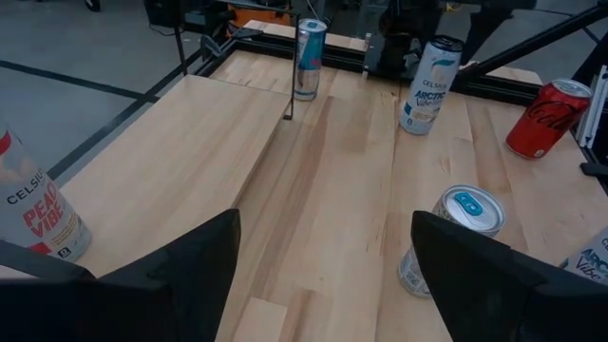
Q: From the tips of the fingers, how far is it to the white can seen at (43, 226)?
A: 275 mm
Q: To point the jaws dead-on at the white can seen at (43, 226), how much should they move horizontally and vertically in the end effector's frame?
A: 232 mm left / 73 mm down
